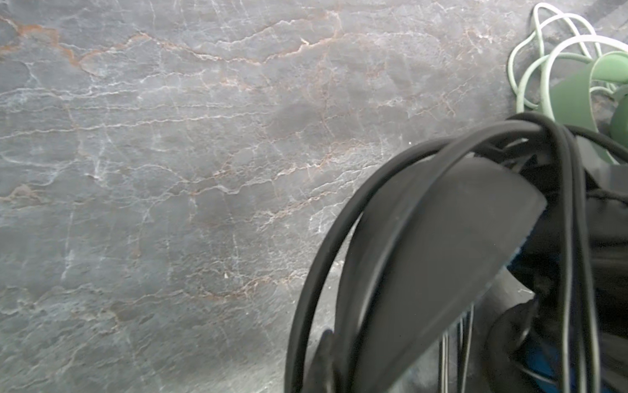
Relative to the camera, is the point at (509, 236) farther off than the point at (77, 307)?
A) No B) Yes
A
Is the point at (102, 83) more remote from the camera than the point at (578, 31)?
A) No B) Yes
A
Looking at this photo, is the point at (568, 338) or the point at (525, 8) farther from where the picture was taken?
A) the point at (568, 338) B) the point at (525, 8)
B
What's the depth to the point at (389, 232)?
A) 0.076 m B) 0.046 m
A
Measure how far the point at (77, 307) and the point at (578, 31) are from each other.
A) 0.551 m B) 0.940 m C) 1.603 m
A
